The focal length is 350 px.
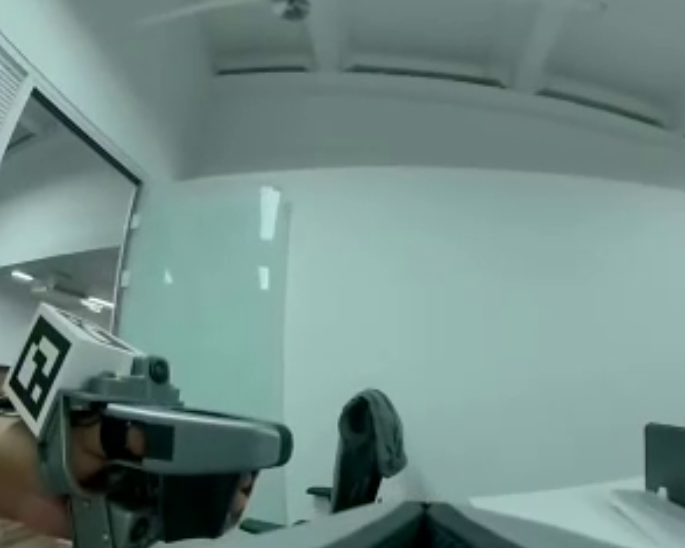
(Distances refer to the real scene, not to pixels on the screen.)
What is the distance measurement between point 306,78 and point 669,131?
125.99 inches

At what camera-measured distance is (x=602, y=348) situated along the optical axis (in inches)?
66.79

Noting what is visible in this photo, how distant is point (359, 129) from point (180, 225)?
53.67 inches

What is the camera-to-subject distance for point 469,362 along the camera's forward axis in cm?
181.4

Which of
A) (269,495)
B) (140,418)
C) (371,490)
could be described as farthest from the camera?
(269,495)

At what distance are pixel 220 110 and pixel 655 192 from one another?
3425 millimetres

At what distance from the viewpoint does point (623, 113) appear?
2.38 metres

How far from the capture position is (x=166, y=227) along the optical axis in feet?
6.99

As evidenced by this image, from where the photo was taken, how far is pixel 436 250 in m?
2.05

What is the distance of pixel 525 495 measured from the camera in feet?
3.20

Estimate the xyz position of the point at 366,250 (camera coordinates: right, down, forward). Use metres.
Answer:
(0.142, -0.140, 2.114)

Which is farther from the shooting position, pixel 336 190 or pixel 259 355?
pixel 336 190

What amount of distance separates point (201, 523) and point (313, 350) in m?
1.77

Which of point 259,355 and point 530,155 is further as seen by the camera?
point 530,155

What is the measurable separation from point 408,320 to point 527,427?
92.2cm

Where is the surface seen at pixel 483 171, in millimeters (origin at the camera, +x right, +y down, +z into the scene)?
(906, -707, 2194)

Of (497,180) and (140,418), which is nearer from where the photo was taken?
(140,418)

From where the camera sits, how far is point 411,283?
2.01 metres

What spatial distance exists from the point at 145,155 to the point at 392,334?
187.8 centimetres

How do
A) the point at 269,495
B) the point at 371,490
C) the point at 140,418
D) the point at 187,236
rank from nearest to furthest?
the point at 140,418 → the point at 371,490 → the point at 269,495 → the point at 187,236

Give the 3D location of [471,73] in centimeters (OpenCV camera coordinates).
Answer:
(97.7, -168.4, 261.2)

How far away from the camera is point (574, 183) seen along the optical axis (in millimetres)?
2082

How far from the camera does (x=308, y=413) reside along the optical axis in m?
1.88
